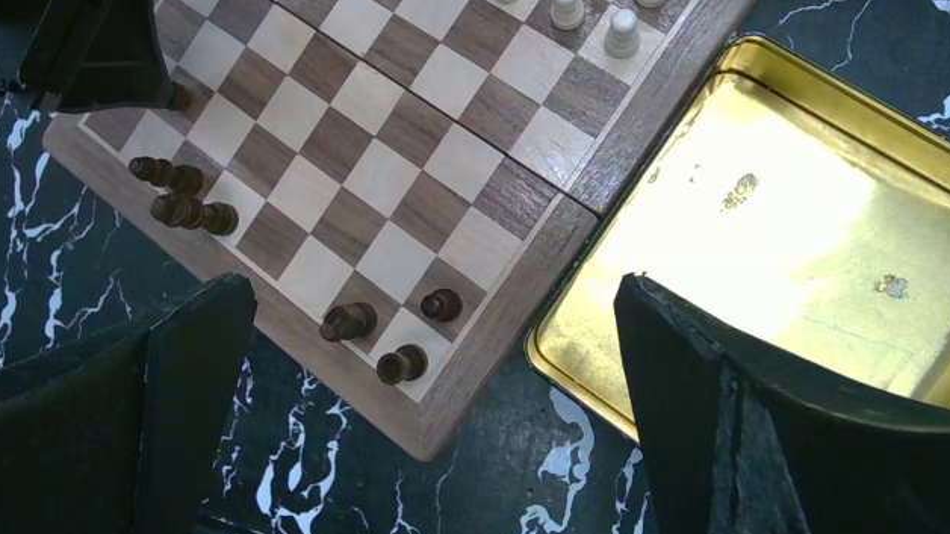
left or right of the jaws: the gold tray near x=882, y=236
Right
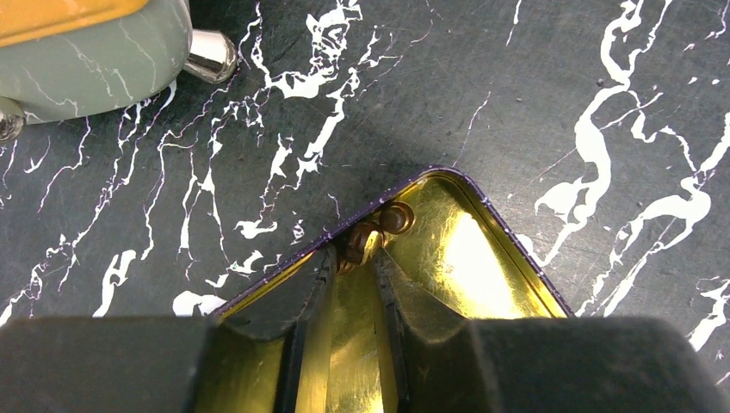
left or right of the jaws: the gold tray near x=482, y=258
Right
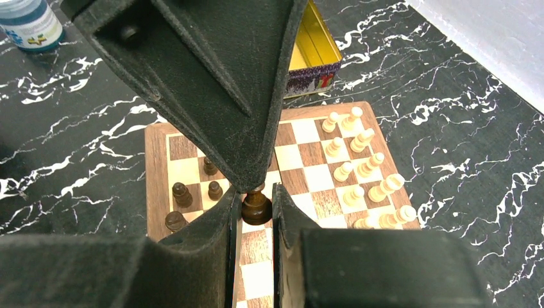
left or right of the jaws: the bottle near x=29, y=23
Left
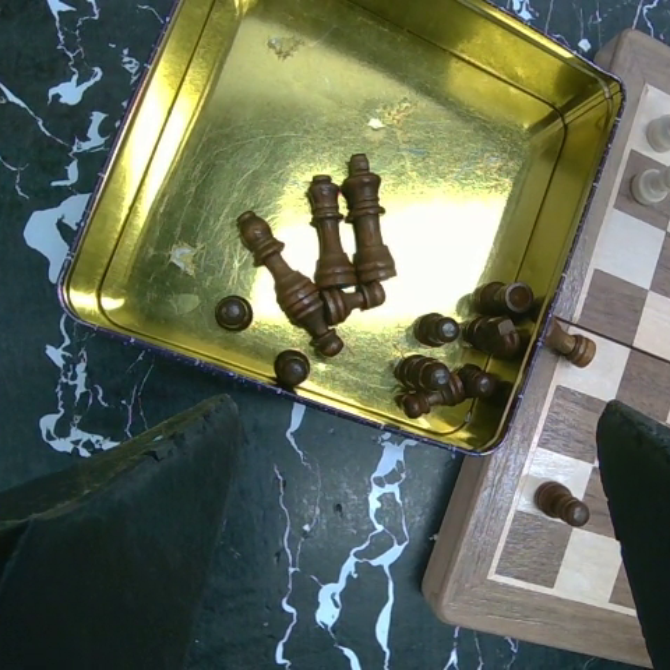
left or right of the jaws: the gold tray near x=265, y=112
Left
